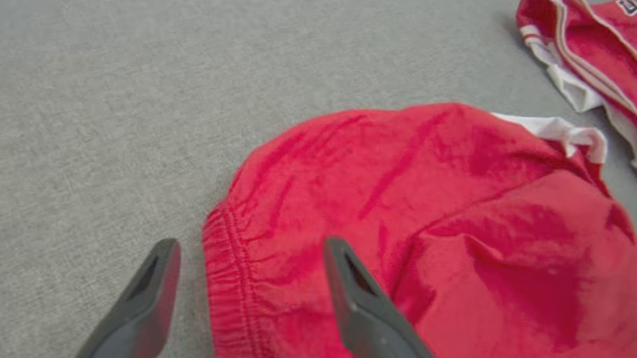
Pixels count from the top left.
depth to the point at (612, 180): 29.0 centimetres.
depth to the point at (551, 272): 18.2 centimetres.
the point at (420, 41)/the point at (602, 211) farther from lens: The point at (420, 41).
